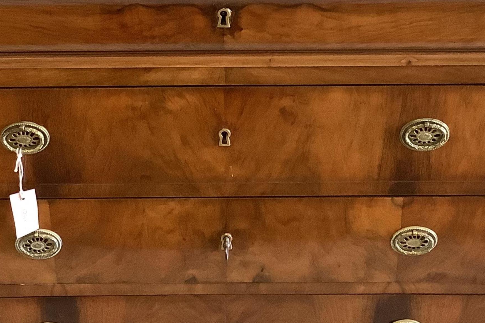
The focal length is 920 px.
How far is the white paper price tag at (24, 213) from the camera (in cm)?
136.3
